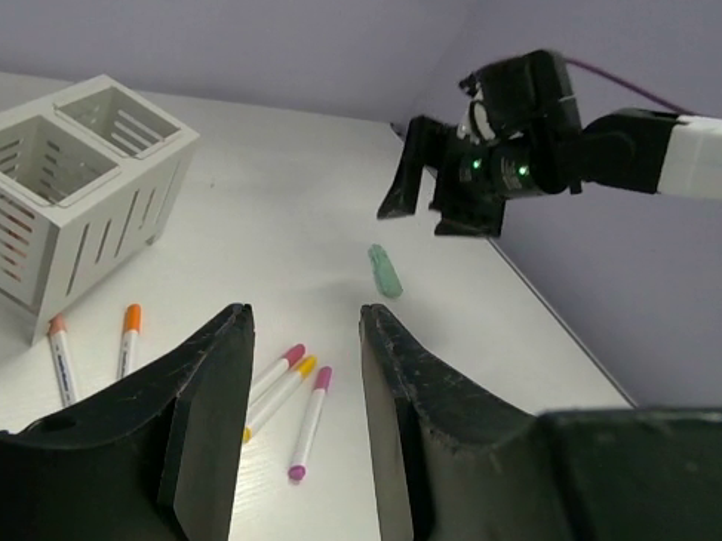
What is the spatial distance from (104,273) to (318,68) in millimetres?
557

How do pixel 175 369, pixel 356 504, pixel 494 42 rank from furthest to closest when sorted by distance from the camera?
pixel 494 42 → pixel 356 504 → pixel 175 369

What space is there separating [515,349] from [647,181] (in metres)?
0.36

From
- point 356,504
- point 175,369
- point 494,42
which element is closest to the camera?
point 175,369

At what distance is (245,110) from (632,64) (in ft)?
1.84

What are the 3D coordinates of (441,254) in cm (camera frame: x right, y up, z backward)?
(11.4, 2.4, -84.6)

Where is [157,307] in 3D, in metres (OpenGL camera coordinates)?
(-0.186, -0.034, -0.522)

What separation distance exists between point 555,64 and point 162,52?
1.685ft

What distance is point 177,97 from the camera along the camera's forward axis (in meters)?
0.79

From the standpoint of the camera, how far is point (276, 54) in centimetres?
84.7

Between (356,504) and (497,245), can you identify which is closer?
(356,504)

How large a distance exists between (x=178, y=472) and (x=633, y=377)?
0.91 meters

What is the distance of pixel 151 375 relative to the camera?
0.09 metres

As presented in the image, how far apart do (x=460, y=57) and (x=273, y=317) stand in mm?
662

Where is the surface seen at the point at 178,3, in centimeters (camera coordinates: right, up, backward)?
(-23.1, 33.7, -70.6)

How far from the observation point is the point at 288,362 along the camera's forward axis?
0.55 meters

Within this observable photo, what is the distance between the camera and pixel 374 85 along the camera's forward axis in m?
1.01

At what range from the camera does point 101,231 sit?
16.89 inches

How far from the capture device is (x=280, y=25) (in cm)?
81.2

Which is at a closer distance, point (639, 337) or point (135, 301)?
point (135, 301)

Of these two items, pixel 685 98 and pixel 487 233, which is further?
pixel 685 98

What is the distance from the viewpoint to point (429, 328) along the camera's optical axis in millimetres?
707

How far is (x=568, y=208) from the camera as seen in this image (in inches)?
35.90
